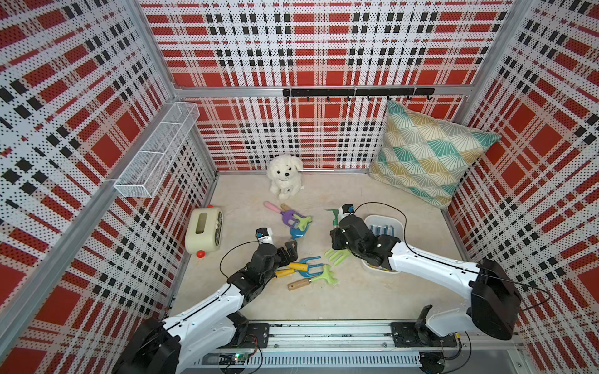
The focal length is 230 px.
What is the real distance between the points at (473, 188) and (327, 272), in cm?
69.8
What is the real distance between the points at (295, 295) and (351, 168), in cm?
74.1
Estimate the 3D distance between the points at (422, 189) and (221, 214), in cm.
90.6
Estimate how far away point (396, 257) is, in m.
0.547
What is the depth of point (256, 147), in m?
1.183
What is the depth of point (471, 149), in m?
0.847
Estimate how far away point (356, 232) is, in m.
0.612
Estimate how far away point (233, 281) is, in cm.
60.9
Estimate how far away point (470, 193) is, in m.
0.967
